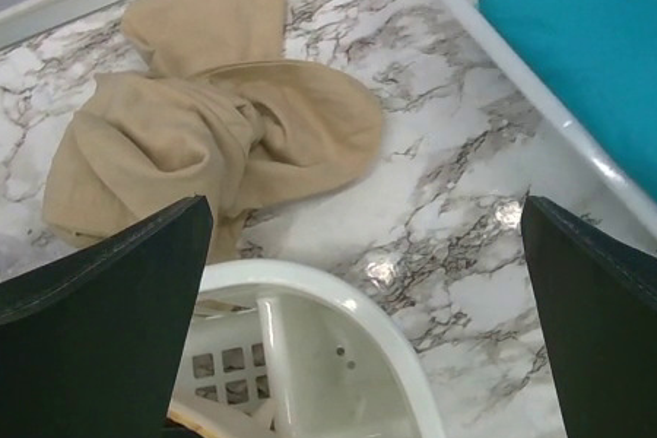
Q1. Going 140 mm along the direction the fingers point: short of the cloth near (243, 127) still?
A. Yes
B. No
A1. A

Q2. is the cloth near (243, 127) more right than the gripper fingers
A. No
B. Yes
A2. A

